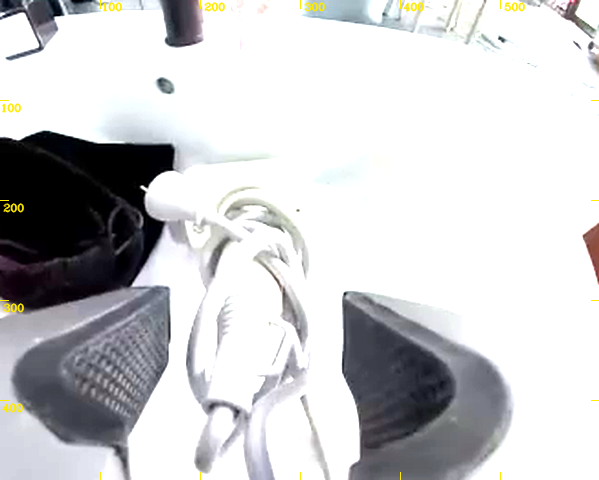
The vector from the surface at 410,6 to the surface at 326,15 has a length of 22in.
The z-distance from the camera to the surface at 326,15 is 54in.
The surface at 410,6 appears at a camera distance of 52in.
